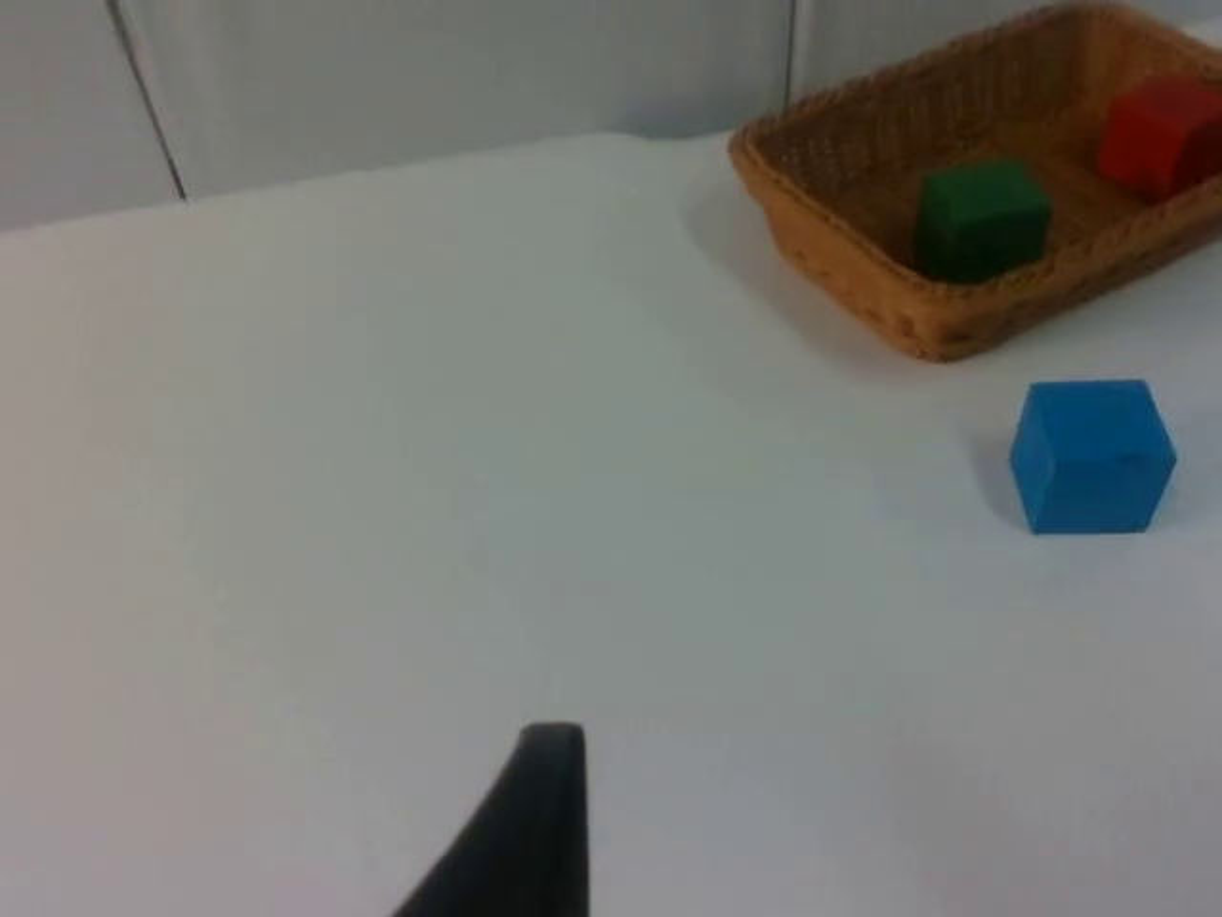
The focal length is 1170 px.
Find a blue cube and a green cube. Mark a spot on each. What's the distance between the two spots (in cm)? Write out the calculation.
Blue cube: at (1093, 457), depth ≈ 49.0 cm
Green cube: at (986, 214), depth ≈ 58.7 cm
Offset in the image plane ≈ 12.4 cm
Depth offset = 58.7 − 49.0 = 9.7 cm
Straight-line distance = √(offset in the image plane² + depth offset²) = √(12.4² + 9.7²) = 15.7 cm
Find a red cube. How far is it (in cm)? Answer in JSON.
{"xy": [1159, 148], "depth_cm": 64.7}
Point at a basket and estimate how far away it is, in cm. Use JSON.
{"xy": [833, 167], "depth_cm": 68.1}
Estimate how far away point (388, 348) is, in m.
0.63
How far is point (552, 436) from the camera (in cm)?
58.0
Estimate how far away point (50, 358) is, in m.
0.64
